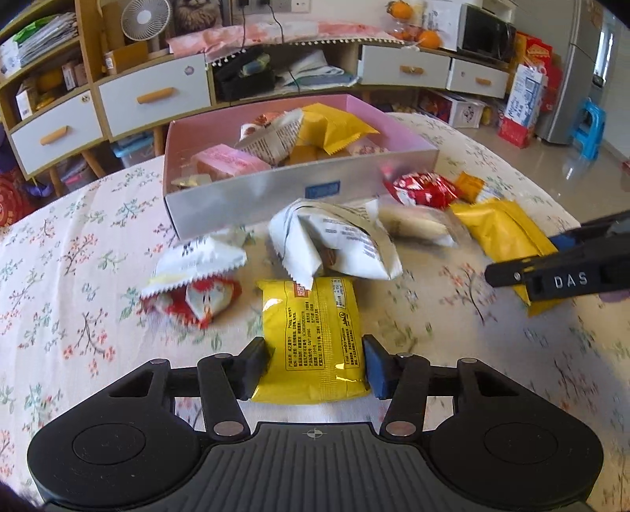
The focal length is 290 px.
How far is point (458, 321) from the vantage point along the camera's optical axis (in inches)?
7.05

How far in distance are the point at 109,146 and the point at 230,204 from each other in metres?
1.02

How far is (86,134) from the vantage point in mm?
682

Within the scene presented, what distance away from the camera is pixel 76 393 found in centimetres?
13.9

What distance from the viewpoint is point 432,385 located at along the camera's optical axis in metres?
0.09

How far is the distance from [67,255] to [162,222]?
11.6 centimetres

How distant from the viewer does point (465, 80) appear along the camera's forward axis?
3.467ft

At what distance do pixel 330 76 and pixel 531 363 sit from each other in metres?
1.09

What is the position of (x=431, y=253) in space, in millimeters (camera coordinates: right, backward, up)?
(91, -221, 15)

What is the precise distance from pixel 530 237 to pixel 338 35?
104.6 cm

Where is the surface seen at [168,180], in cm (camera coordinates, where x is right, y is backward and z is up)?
(-12.2, -21.4, 7.7)

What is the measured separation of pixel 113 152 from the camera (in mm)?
854

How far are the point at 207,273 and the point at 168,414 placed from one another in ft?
0.32

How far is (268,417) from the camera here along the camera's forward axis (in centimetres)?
14.3

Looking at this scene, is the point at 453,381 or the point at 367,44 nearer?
the point at 453,381

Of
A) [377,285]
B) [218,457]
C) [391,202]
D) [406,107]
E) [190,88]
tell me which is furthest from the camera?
[406,107]

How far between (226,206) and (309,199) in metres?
0.07

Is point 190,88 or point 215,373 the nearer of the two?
point 215,373

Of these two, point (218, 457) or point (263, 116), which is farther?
point (263, 116)

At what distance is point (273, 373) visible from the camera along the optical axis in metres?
0.13

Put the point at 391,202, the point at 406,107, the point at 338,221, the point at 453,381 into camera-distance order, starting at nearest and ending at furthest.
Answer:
the point at 453,381 → the point at 338,221 → the point at 391,202 → the point at 406,107

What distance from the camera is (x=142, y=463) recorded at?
0.04 meters

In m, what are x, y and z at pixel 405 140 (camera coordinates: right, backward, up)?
(0.100, -0.295, 0.148)
